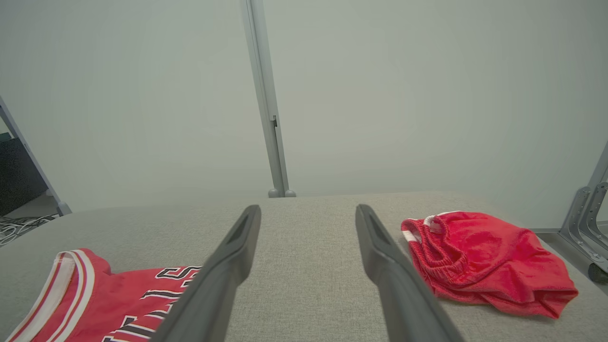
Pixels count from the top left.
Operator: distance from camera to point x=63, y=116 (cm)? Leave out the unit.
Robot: 84.0
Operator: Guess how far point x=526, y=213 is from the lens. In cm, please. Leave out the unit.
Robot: 78.7
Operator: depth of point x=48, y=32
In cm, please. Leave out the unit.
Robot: 71.2
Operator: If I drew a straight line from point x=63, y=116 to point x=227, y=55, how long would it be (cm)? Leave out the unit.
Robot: 69.3
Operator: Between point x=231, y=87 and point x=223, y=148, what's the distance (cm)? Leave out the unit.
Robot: 21.1
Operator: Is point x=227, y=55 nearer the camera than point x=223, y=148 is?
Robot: Yes.
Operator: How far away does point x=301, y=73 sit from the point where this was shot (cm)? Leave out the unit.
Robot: 68.4
